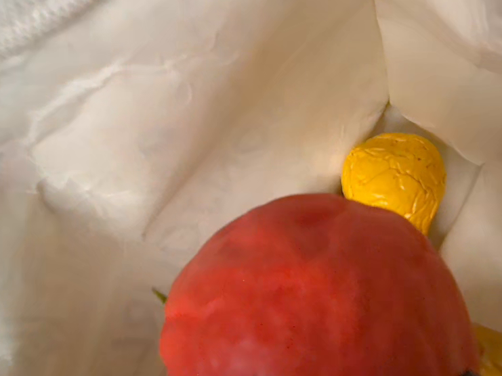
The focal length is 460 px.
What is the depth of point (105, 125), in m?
0.141
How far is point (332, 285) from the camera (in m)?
0.079
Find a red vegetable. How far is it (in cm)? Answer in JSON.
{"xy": [317, 335], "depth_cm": 7.5}
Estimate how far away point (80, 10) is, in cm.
10.2
